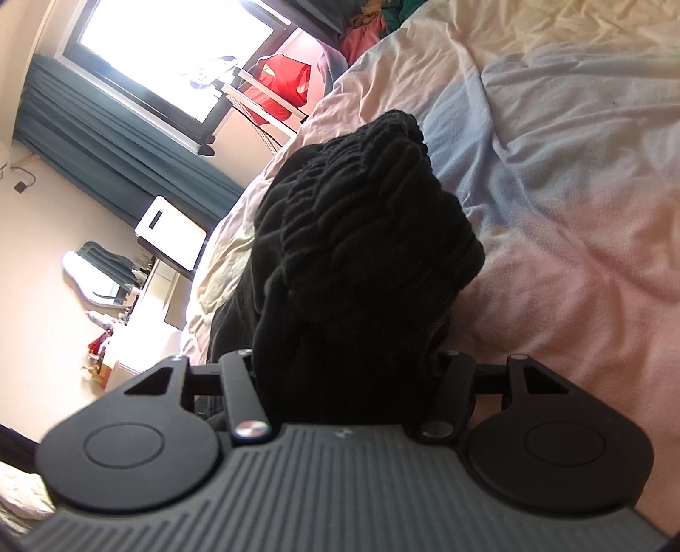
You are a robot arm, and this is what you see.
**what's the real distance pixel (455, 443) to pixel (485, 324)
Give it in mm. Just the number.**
133

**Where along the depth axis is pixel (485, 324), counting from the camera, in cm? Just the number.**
17.2

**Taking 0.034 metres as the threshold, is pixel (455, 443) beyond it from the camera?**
yes

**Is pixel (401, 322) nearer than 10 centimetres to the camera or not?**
yes

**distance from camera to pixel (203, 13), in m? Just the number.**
1.304

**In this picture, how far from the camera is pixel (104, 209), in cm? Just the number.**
180.5

